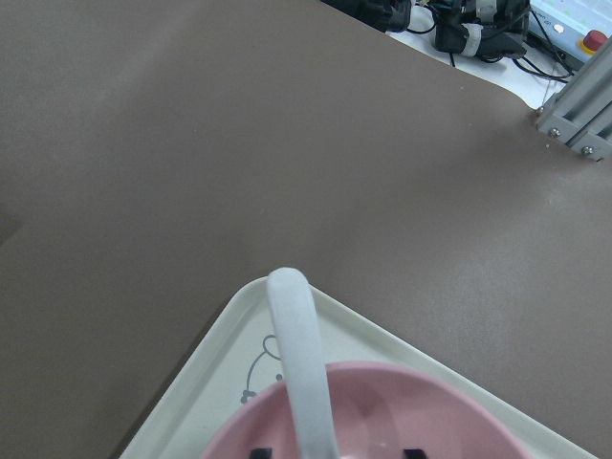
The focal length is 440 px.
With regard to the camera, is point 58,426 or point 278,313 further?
point 58,426

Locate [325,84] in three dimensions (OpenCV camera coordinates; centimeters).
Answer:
(1.7, -12.8, 38.7)

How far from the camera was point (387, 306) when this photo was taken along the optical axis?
0.980ft

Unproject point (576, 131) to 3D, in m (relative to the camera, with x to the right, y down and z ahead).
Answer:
(0.237, -0.088, 0.390)

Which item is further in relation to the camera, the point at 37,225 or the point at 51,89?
the point at 51,89

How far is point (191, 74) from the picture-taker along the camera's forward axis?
0.363 m

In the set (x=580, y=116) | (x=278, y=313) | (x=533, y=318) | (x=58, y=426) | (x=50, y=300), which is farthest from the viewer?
(x=580, y=116)

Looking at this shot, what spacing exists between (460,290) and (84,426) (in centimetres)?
24.8

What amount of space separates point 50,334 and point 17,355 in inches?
0.73

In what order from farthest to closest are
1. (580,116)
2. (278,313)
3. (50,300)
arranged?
(580,116) → (50,300) → (278,313)

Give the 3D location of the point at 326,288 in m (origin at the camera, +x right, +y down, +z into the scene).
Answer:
(0.013, 0.037, 0.296)

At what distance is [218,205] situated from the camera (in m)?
0.311

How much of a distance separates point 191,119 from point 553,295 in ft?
0.989

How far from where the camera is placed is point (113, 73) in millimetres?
348

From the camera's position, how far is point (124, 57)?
35.8 centimetres

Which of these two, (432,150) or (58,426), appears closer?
(58,426)

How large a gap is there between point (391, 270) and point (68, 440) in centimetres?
21.7

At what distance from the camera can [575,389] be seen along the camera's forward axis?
29.5 cm

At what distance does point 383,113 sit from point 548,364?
0.757 ft

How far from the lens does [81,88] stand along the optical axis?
335 mm

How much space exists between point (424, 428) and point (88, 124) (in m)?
0.294

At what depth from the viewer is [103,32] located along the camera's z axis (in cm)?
36.6

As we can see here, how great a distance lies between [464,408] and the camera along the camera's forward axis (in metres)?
0.194
